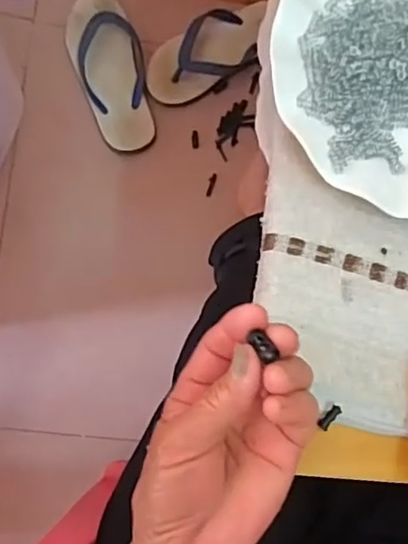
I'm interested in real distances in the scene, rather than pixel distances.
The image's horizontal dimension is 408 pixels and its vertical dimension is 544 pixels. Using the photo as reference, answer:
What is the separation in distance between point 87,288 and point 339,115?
0.629 metres

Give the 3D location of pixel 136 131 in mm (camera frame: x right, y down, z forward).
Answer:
(-92, -196, 902)

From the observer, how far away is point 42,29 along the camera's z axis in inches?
37.20

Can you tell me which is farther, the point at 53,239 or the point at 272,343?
the point at 53,239

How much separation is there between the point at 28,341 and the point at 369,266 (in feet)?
2.128

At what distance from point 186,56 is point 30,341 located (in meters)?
0.474

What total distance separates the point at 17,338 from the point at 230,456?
0.647 metres

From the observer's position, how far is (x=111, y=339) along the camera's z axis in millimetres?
948

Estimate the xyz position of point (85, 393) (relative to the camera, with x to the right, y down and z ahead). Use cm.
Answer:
(-18.8, 19.9, 92.7)

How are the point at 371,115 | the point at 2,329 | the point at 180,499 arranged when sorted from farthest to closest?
the point at 2,329 → the point at 371,115 → the point at 180,499

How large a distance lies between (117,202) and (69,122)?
0.125 metres

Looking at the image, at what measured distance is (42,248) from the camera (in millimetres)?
889

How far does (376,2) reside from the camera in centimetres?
39.1

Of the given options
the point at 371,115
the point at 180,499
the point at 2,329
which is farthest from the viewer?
the point at 2,329

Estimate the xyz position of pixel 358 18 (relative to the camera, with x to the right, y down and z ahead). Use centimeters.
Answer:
(9.9, -15.6, 38.5)

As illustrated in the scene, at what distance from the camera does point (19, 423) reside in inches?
33.69

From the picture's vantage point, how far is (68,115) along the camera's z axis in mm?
907

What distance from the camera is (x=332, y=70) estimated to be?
1.223 feet

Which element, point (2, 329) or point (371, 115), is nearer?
point (371, 115)

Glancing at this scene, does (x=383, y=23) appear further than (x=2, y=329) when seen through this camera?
No

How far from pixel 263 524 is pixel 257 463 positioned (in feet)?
0.103

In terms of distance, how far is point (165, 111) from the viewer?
90.9 cm

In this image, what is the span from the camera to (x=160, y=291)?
0.952 metres
